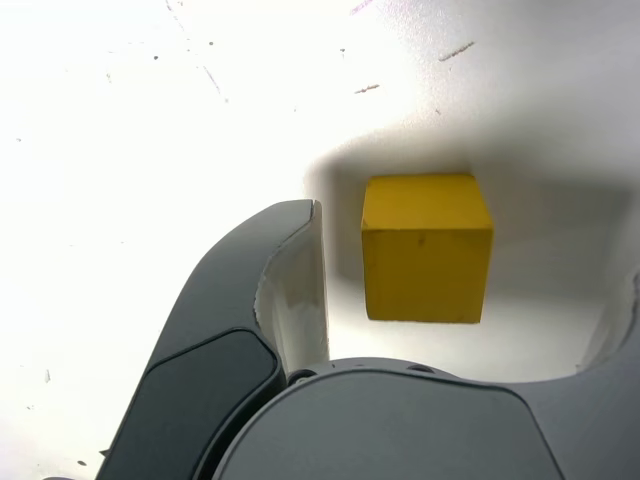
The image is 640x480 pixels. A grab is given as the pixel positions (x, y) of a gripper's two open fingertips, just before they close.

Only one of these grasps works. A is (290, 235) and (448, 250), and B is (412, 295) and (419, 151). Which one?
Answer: B

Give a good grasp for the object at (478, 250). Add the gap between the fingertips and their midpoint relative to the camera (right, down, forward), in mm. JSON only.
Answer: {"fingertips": [[340, 231], [505, 232]], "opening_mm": 63, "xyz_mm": [41, -3, 154]}

